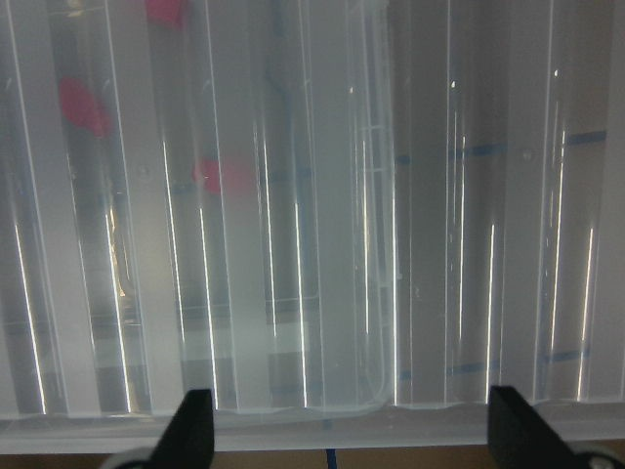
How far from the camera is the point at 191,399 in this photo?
0.447ft

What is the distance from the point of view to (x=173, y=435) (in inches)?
4.57

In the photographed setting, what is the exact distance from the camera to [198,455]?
0.422ft

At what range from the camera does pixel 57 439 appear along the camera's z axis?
0.343 m

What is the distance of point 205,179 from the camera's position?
336 millimetres

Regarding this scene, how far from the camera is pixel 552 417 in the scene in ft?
1.073

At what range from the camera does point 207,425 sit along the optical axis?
0.138 meters

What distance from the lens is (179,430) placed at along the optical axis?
0.388 ft
